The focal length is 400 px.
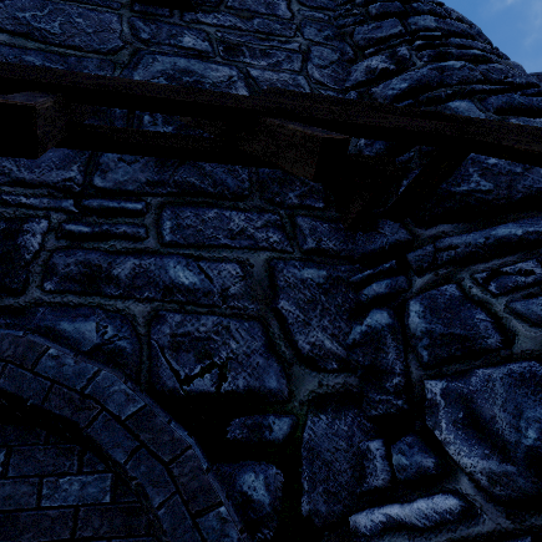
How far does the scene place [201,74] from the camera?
12.0 ft

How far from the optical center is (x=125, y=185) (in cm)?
275

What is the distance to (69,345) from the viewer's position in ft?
6.95

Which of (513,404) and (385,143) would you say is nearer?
(513,404)

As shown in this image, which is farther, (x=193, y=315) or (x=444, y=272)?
(x=444, y=272)

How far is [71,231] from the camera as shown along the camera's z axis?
96.4 inches

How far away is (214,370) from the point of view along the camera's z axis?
2.31m

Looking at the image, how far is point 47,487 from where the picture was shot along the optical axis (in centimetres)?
260

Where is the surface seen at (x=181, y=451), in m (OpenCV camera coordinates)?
(-0.45, 0.88, 1.98)

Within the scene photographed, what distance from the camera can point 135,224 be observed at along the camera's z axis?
2615 millimetres

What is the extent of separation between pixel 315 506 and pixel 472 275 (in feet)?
5.16

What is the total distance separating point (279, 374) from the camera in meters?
2.42

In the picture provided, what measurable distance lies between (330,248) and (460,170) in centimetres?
108

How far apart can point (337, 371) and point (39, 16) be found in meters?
4.07

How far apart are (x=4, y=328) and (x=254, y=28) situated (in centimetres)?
402

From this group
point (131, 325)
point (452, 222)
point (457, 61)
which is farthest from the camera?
point (457, 61)

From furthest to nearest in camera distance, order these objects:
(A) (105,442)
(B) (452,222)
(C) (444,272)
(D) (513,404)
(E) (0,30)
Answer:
(E) (0,30) → (B) (452,222) → (C) (444,272) → (D) (513,404) → (A) (105,442)

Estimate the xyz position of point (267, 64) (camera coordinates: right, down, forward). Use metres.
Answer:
(-0.05, -2.16, 4.03)

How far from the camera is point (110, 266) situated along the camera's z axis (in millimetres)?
2416

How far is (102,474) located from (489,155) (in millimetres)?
3173

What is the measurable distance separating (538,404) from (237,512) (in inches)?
57.4

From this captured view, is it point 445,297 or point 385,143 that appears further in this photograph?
point 385,143

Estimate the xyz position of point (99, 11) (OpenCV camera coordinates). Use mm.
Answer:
(-1746, -2632, 3693)
